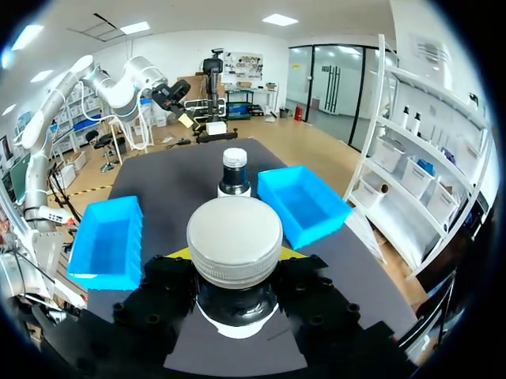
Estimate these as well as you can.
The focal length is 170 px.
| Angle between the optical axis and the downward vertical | 52 deg |
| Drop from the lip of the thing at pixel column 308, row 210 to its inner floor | 68mm |
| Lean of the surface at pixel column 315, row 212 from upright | 87 deg |
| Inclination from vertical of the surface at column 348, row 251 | 90 deg |
